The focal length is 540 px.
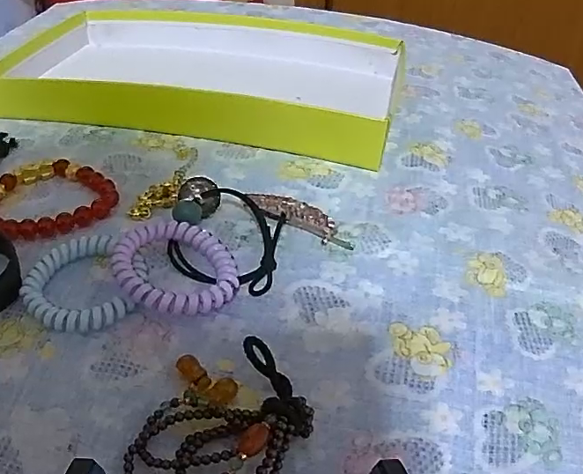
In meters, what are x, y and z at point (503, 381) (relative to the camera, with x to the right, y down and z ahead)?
(0.086, 0.054, 0.199)

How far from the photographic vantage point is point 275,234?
0.24m

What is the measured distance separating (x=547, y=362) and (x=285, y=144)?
0.18m

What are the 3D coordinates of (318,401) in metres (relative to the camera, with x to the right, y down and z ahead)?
(0.010, 0.057, 0.185)

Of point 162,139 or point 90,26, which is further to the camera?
point 90,26

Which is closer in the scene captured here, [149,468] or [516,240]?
[149,468]

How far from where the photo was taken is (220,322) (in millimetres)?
210

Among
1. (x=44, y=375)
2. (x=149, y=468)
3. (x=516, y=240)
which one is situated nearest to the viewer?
(x=149, y=468)

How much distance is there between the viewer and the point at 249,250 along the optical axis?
24.4 cm

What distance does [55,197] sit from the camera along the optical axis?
0.880ft

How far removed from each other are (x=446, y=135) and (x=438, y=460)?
24.0 centimetres

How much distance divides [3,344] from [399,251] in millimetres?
180

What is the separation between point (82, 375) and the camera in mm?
183

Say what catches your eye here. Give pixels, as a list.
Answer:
- dark beaded bracelet [224, 449]

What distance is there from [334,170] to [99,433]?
0.636ft

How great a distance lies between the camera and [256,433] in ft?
0.52

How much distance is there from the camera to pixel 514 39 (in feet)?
3.86

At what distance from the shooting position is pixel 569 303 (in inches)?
9.35
